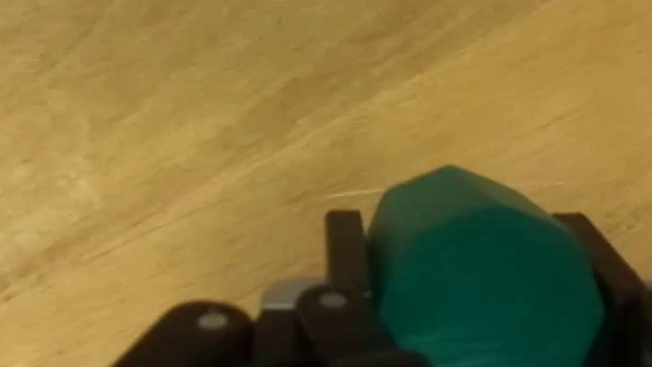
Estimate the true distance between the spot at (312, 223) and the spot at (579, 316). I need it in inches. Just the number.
4.3
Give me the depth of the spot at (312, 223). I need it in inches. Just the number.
9.3
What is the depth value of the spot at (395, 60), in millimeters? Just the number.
242
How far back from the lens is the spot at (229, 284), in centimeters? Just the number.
23.0
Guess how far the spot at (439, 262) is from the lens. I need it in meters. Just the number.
0.137
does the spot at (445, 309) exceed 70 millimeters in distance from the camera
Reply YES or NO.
YES
